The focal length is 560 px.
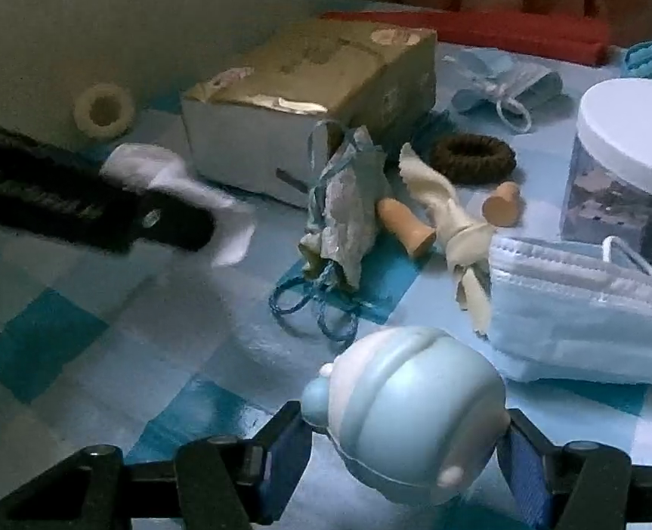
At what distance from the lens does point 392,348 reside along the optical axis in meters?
0.121

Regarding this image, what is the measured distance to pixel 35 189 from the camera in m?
0.126

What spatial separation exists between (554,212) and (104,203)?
0.227 metres

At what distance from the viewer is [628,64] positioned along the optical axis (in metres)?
0.402

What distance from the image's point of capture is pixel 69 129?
374 mm

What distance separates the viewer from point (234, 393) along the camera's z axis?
215mm

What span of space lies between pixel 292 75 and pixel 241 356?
14.9cm

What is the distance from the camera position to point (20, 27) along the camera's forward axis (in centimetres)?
30.8

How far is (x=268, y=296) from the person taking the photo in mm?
254

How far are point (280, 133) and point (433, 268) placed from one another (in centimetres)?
9.9

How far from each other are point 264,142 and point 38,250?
0.148 metres

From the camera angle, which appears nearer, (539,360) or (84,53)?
(539,360)

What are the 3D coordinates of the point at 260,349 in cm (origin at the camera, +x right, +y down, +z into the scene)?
(-2.8, 3.5, 23.1)

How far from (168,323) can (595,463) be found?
20.2cm

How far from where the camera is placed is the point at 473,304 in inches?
8.90

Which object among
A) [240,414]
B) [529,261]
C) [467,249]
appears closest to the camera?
[529,261]

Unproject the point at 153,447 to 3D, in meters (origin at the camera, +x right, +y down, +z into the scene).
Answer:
(-0.067, 0.068, 0.199)

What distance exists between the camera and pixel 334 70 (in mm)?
286

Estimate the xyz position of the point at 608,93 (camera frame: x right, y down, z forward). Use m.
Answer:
(0.130, -0.083, 0.232)

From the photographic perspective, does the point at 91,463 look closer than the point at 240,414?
Yes

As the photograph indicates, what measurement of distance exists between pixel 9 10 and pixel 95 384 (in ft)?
0.819

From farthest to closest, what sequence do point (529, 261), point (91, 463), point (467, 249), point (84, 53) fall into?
point (84, 53), point (467, 249), point (529, 261), point (91, 463)
